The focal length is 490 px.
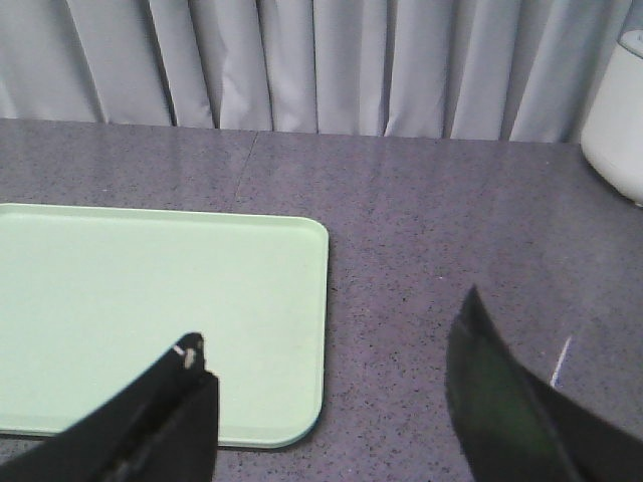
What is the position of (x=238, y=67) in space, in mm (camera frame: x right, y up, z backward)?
(-113, 230, -706)

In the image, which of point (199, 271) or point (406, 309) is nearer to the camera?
point (406, 309)

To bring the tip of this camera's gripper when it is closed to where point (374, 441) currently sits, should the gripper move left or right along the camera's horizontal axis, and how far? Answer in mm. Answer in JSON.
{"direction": "right", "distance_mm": 35}

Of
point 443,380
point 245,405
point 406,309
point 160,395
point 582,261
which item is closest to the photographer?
point 160,395

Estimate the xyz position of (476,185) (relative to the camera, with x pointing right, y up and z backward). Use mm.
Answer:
(201, 56, -631)

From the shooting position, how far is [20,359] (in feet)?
1.25

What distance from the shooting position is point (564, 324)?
430mm

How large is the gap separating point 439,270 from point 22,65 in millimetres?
654

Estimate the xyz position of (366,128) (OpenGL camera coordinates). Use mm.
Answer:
(72, 153, -746)

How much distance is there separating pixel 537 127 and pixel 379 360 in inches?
19.70

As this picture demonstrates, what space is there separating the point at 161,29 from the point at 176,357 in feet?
2.22

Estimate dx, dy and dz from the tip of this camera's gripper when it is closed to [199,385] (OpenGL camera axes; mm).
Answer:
(-27, 0, 14)

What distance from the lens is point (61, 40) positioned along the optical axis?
696 mm

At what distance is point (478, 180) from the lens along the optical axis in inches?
25.24

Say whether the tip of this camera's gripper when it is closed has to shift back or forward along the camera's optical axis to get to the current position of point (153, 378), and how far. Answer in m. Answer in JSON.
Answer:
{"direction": "back", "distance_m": 0.025}

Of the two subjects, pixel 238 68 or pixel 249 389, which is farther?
pixel 238 68

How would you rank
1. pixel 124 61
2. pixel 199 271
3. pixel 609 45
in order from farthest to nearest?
1. pixel 124 61
2. pixel 609 45
3. pixel 199 271

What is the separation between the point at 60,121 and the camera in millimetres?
759

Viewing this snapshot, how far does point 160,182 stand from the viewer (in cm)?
61.5

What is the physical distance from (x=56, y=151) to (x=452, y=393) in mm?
699

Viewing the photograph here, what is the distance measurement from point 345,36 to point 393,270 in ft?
1.17

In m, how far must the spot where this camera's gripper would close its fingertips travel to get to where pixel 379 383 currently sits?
0.28

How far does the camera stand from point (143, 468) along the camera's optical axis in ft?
0.25

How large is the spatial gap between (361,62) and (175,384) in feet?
2.17

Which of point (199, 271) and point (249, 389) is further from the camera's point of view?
point (199, 271)

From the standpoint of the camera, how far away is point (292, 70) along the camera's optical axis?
70.8 centimetres

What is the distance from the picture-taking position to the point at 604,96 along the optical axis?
607mm
